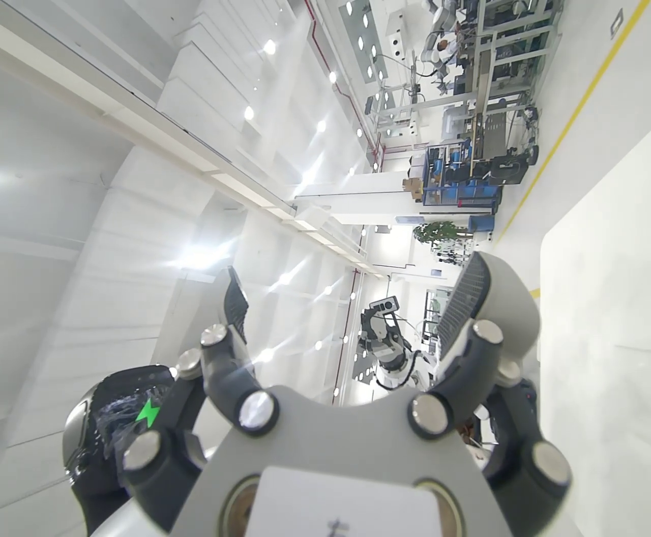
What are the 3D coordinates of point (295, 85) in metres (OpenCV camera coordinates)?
(-1.225, -4.113, 5.616)

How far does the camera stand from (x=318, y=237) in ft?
24.31

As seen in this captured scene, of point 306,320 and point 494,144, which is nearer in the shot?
point 494,144

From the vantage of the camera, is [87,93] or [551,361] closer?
[551,361]

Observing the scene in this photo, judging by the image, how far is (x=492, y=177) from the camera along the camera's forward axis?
3514mm

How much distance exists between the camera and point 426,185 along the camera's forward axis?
5028 millimetres

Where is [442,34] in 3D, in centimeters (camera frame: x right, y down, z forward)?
(127.7, -283.9, 296.8)

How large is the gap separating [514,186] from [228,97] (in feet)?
19.13

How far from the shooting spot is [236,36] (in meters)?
4.56

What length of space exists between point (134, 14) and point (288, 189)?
3897mm

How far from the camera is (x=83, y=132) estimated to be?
353.2 centimetres

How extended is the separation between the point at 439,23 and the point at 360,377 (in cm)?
889.0

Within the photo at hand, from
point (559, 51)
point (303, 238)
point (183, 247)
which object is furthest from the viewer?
point (303, 238)

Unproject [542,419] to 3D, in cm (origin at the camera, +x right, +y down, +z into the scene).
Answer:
(46.0, 39.2, 52.8)

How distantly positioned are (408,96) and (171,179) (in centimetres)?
500.8

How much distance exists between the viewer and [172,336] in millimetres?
4690

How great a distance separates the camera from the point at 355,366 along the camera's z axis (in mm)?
8082

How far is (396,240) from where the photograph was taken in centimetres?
863.8

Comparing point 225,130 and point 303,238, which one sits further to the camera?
point 303,238

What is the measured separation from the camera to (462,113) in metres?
3.78

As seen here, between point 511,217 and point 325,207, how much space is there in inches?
177.19

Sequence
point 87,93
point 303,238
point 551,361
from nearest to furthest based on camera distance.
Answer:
point 551,361 → point 87,93 → point 303,238

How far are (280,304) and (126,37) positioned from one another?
5.95 m
